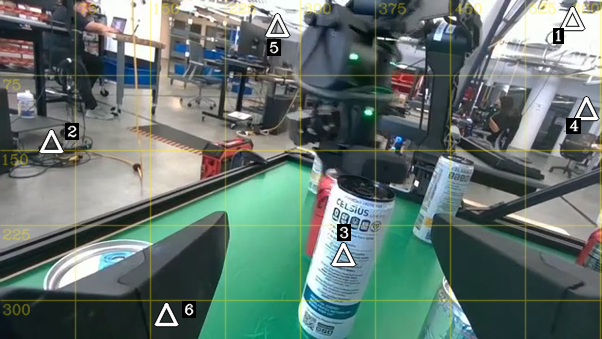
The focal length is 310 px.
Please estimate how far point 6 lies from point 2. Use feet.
10 ft.
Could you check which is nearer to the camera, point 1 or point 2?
Point 2.
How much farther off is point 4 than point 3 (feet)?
11 ft.
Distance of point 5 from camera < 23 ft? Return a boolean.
True
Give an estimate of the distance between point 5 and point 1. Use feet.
12 ft.
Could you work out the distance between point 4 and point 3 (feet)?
16 ft.
